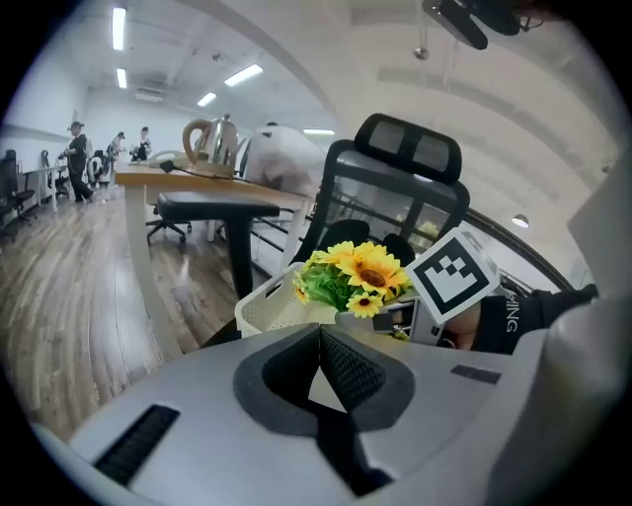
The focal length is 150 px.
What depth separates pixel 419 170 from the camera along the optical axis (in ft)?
1.340

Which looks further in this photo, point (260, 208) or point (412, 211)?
point (412, 211)

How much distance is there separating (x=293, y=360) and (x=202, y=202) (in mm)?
211

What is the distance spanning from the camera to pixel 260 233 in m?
1.461

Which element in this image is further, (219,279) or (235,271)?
(219,279)

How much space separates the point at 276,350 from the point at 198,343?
89.8 centimetres

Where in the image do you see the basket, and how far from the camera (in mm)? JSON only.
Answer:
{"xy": [267, 308], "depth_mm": 294}

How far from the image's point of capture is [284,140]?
0.502 meters

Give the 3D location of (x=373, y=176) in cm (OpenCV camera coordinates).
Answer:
(18.4, -24.9, 45.5)

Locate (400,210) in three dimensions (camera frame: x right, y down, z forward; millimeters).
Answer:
(263, -131, 439)

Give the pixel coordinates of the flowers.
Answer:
(360, 271)

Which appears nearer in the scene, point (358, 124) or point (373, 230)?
point (373, 230)

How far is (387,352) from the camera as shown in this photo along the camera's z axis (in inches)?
2.39

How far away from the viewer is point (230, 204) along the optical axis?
0.688ft

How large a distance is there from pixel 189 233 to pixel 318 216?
185.2 centimetres

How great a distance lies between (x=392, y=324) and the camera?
5.95 inches

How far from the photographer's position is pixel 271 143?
19.69 inches

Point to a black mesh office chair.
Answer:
(411, 148)

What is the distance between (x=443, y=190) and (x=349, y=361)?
1.898 ft

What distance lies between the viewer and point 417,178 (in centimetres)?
41.8
